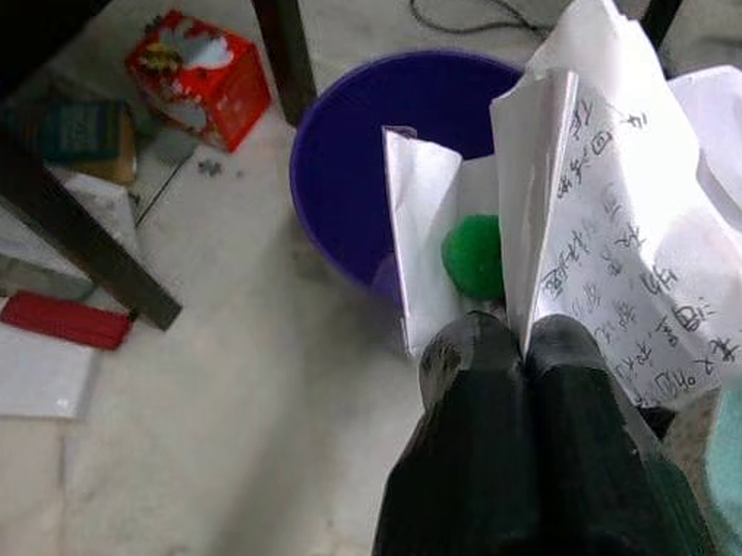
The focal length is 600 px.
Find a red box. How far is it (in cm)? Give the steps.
Location: (198, 75)
Edges: (174, 122), (225, 31)
Size in pixels = sqrt((225 - 174)^2 + (122 - 31)^2) = 104 px
True size ≈ 14.5 cm
Distance from the camera = focal length * true size / size in pixels = 600 * 14.5 / 104 = 83.7 cm
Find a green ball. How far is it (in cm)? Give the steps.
Location: (471, 258)
Edges: (472, 215), (472, 297)
Size in pixels = 297 - 215 = 82 px
True size ≈ 1.7 cm
Distance from the camera = focal length * true size / size in pixels = 600 * 1.7 / 82 = 12.4 cm
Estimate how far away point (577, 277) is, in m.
0.118
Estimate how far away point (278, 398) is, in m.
0.768
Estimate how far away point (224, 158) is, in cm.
88.7
